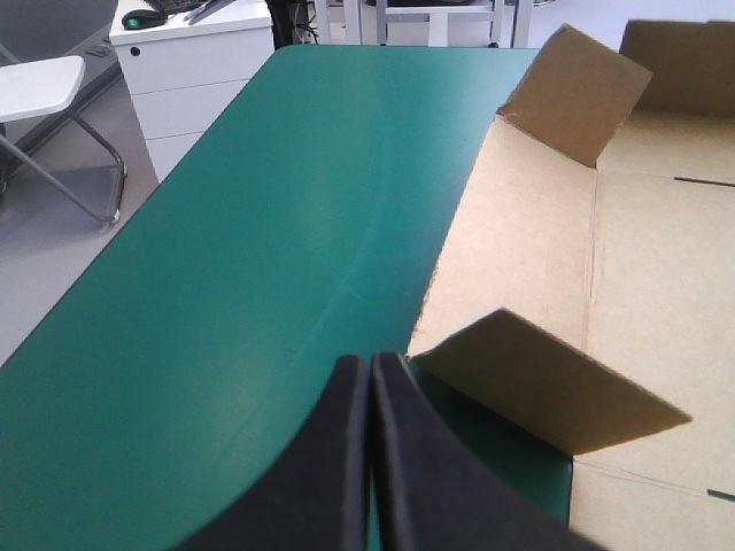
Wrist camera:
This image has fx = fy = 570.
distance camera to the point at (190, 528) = 0.272m
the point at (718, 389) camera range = 0.320m
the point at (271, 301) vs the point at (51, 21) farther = the point at (51, 21)
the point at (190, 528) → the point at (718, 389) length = 0.289m
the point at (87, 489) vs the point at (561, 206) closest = the point at (87, 489)
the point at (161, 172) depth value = 1.670m
